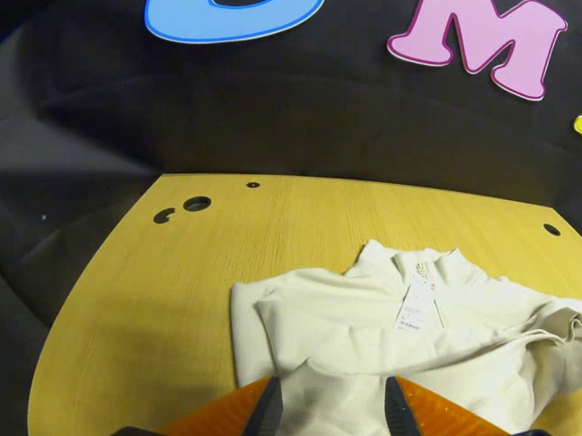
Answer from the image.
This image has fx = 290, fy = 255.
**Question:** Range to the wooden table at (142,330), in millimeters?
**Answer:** around 296 millimeters

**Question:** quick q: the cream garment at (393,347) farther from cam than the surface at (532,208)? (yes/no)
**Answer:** no

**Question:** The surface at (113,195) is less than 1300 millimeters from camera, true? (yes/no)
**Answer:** yes

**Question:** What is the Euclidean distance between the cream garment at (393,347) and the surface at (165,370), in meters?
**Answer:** around 0.255 meters

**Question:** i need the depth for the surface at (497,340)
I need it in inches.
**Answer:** around 9.8 inches

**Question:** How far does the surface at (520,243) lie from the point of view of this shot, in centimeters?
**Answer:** around 45.4 centimeters

